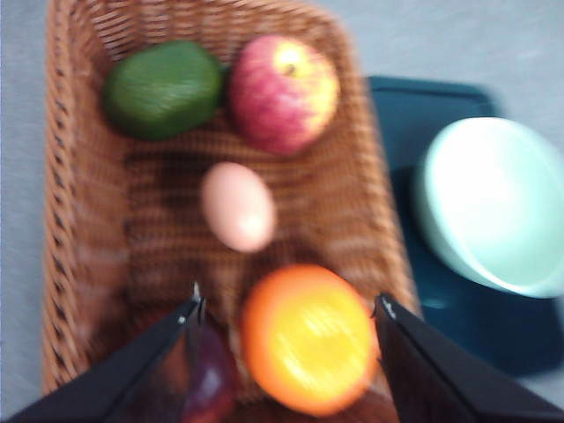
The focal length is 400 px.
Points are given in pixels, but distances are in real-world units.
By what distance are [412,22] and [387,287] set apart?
0.30m

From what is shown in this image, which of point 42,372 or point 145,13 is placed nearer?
point 42,372

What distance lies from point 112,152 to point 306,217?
0.14 m

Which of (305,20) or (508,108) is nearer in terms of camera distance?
(305,20)

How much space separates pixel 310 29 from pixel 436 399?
0.898 ft

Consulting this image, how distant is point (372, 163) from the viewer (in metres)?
0.27

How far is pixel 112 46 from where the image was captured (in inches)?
10.51

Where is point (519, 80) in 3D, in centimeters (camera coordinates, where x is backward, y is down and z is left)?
(-44.3, -14.4, -24.9)

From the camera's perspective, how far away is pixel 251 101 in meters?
0.25

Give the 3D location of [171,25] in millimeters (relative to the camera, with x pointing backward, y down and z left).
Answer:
(-276, -128, 84)

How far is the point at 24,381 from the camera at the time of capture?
0.23 m

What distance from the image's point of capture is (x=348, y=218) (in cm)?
27.7

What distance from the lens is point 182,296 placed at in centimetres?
25.6

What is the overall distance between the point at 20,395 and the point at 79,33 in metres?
0.21

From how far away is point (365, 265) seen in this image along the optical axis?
0.865 feet

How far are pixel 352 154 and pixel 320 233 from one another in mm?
62

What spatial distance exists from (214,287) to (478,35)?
397 mm

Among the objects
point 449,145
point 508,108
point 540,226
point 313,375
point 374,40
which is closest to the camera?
point 313,375

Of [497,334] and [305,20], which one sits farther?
[497,334]

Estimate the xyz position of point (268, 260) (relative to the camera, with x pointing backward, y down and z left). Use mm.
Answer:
(-281, 35, 18)

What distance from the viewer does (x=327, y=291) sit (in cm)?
22.6

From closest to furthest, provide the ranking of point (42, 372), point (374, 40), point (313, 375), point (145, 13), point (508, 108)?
1. point (42, 372)
2. point (313, 375)
3. point (145, 13)
4. point (374, 40)
5. point (508, 108)

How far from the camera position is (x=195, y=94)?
0.815 ft
